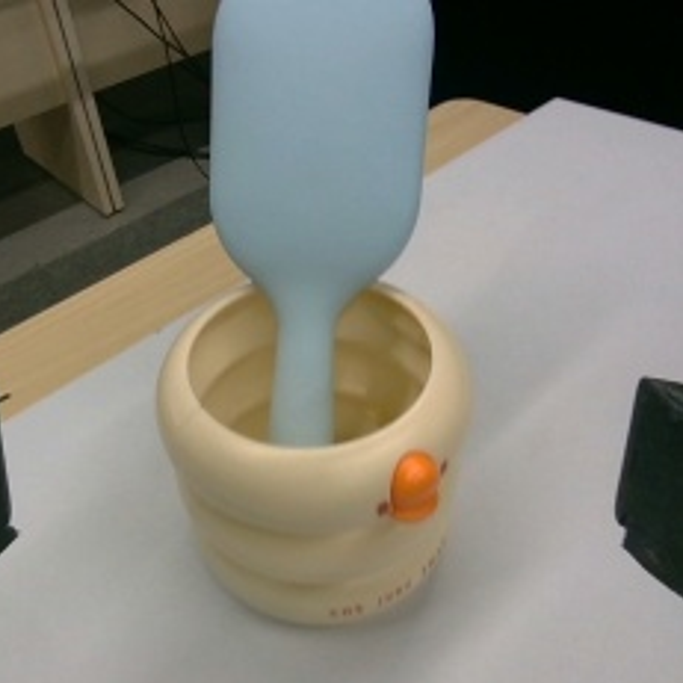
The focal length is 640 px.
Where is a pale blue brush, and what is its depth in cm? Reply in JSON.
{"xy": [317, 60], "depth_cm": 19.6}
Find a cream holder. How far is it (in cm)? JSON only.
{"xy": [317, 521], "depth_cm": 18.6}
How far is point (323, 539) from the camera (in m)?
0.198
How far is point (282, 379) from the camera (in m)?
0.230
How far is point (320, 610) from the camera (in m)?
0.227
